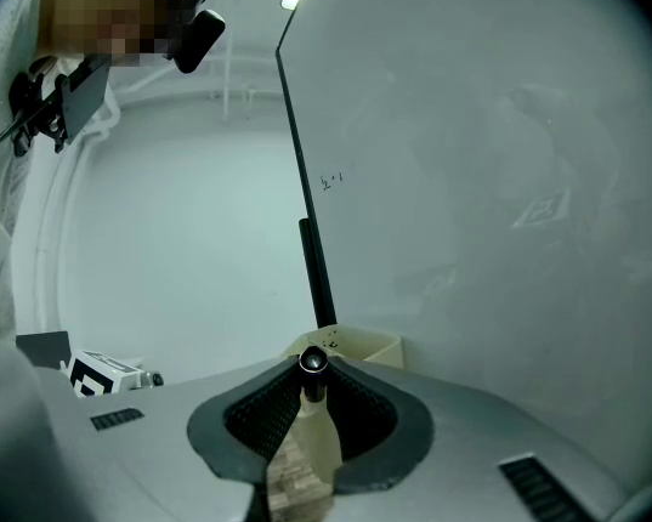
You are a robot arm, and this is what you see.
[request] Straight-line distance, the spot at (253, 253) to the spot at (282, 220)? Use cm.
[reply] 40.7 centimetres or so.
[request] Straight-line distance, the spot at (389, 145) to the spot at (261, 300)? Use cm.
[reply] 148.7 centimetres or so.
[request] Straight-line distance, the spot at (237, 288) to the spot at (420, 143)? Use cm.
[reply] 152.0 centimetres or so.
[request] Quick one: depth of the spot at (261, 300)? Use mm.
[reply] Looks like 1444 millimetres.
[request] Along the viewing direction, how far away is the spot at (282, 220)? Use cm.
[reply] Approximately 164.0 centimetres.
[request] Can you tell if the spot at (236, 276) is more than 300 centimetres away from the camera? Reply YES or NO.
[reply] NO
